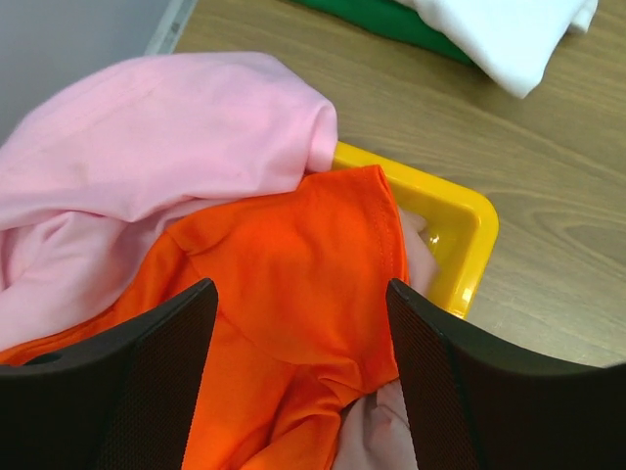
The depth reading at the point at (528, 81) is 224 mm.
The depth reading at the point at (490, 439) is 63 mm.
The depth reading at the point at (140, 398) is 86 mm.
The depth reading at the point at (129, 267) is 225 mm.
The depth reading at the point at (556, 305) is 253 mm.
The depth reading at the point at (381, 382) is 200 mm.
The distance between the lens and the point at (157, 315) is 105 mm.
